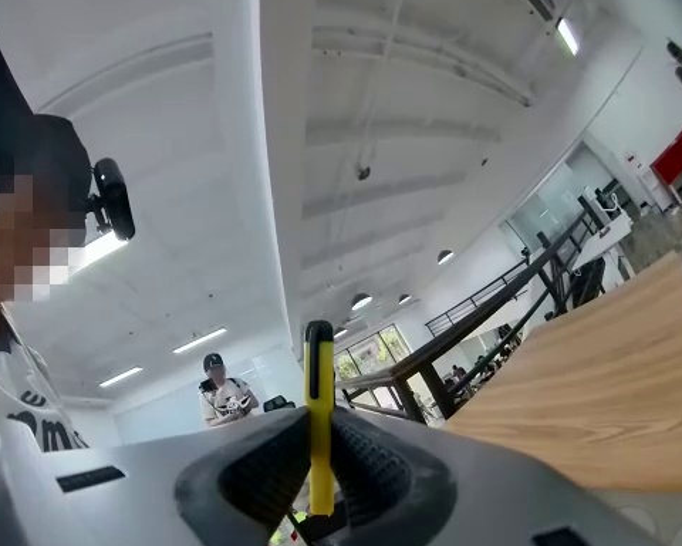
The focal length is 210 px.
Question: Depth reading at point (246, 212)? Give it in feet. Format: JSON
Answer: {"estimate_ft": 9.9}

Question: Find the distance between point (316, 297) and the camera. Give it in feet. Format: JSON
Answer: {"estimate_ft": 20.4}

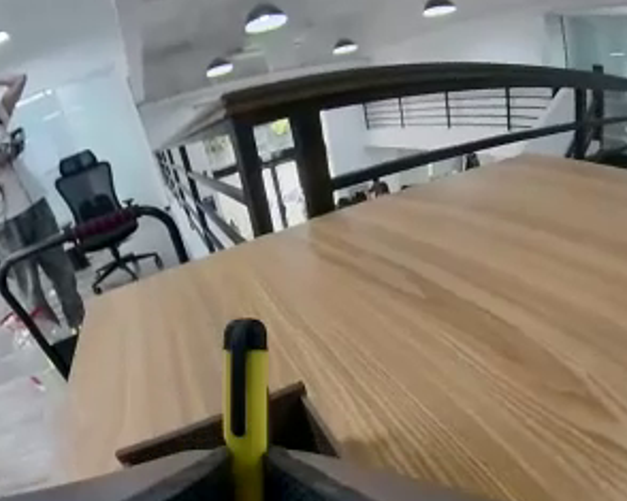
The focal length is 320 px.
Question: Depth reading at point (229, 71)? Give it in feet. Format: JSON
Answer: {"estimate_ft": 21.1}

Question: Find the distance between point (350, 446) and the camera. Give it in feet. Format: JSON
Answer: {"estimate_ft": 0.6}

